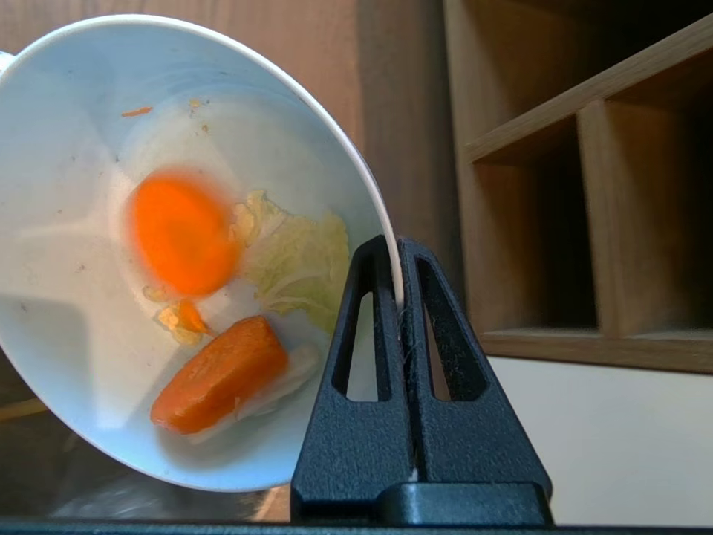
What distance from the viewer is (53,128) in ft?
0.411

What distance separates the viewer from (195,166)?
5.79 inches

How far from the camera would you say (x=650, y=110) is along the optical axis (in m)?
0.347

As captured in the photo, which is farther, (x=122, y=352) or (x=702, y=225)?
(x=702, y=225)

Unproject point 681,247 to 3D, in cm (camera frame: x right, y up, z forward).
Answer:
(24.0, 1.5, 34.9)

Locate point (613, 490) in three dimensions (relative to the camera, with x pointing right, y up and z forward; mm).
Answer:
(180, -156, 330)

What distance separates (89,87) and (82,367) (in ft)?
0.259

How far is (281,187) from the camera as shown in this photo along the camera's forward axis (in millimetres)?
141

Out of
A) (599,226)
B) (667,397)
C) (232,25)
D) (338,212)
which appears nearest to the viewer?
(338,212)

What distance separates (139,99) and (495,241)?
1.270ft

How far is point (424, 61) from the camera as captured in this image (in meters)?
0.639

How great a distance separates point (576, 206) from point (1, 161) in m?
0.501

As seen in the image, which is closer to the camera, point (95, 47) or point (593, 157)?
point (95, 47)

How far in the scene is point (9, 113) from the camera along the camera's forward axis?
0.113 m

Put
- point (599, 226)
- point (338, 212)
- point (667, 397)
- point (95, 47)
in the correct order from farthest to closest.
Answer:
1. point (599, 226)
2. point (667, 397)
3. point (338, 212)
4. point (95, 47)

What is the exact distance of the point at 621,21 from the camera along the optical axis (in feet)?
1.821

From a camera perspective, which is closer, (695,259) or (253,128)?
(253,128)

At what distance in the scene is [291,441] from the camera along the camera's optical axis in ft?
0.432

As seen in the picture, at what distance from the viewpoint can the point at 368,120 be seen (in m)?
0.588

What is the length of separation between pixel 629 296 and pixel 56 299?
0.337 meters

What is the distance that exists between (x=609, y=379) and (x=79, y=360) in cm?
33.0

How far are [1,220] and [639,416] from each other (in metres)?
0.357

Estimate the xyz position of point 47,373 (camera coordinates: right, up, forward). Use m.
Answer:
(-0.087, -0.030, 0.132)
